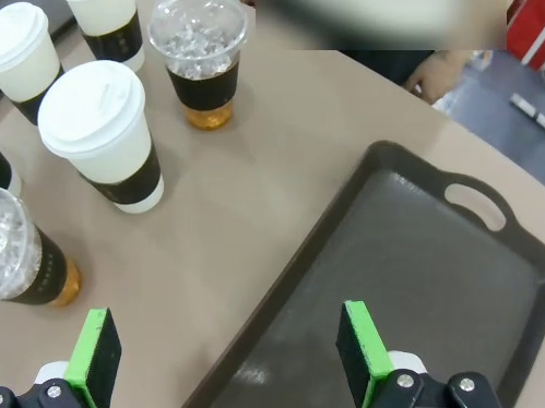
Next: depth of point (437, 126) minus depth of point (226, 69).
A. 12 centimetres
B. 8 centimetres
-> A. 12 centimetres
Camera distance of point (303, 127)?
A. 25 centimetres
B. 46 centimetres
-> B. 46 centimetres
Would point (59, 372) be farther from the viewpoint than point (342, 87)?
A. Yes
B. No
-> B. No
